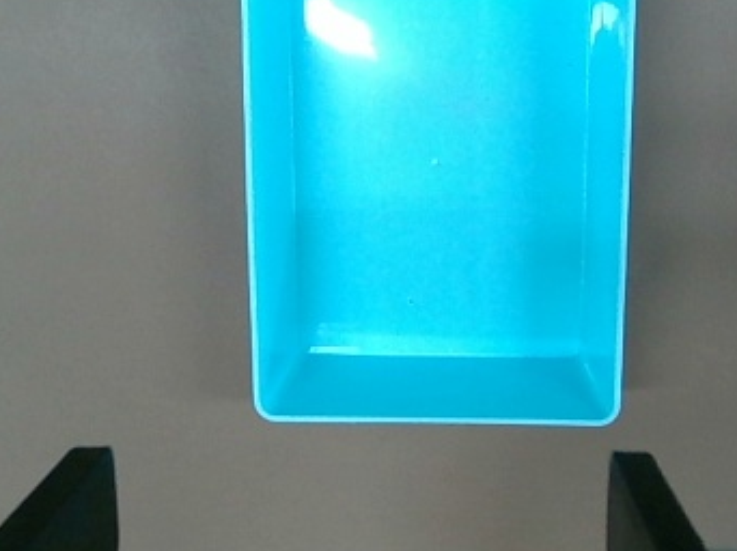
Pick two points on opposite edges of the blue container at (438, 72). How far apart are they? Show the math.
Real size ≈ 24.5 cm
Edge pixels: (246, 174), (628, 174)
Apparent size = 628 - 246 = 382 px
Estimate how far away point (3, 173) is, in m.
0.639
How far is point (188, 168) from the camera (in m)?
0.634
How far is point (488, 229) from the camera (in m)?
0.633
